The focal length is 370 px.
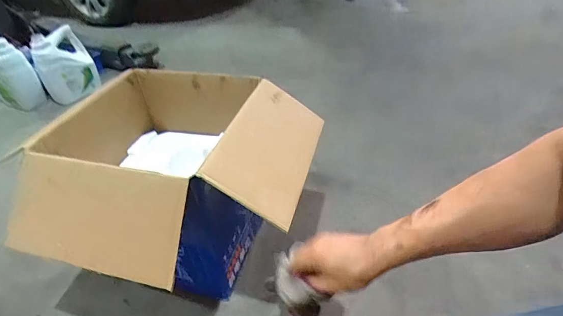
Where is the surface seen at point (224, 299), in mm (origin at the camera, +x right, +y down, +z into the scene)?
(-124, 304, 791)

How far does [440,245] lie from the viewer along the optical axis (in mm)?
429

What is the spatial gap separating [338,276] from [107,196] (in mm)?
396

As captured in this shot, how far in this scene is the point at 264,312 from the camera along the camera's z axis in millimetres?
778

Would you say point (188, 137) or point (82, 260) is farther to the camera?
point (188, 137)

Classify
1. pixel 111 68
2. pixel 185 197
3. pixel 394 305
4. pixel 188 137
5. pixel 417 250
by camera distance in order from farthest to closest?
pixel 111 68 > pixel 188 137 > pixel 394 305 > pixel 185 197 > pixel 417 250

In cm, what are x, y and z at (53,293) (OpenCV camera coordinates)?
(-53.0, 31.5, 84.2)

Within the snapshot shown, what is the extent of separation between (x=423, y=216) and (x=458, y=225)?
41mm

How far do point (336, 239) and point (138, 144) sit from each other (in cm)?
63.5

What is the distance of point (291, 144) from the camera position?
0.860 metres

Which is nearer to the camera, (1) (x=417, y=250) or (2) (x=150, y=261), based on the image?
(1) (x=417, y=250)

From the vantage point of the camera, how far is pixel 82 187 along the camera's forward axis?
0.607 metres

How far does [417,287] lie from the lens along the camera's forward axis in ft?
2.664

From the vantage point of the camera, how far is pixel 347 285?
1.541ft

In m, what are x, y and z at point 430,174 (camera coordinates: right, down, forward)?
(0.400, 0.045, 0.997)

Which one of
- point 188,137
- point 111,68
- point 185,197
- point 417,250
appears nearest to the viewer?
point 417,250

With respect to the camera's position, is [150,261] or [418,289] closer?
[150,261]

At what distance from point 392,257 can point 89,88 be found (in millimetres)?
1549

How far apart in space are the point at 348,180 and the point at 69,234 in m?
0.647

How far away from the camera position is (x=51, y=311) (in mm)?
804

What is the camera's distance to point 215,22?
7.789 feet

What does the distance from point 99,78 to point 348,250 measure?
1517 mm

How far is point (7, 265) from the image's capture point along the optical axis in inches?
36.58
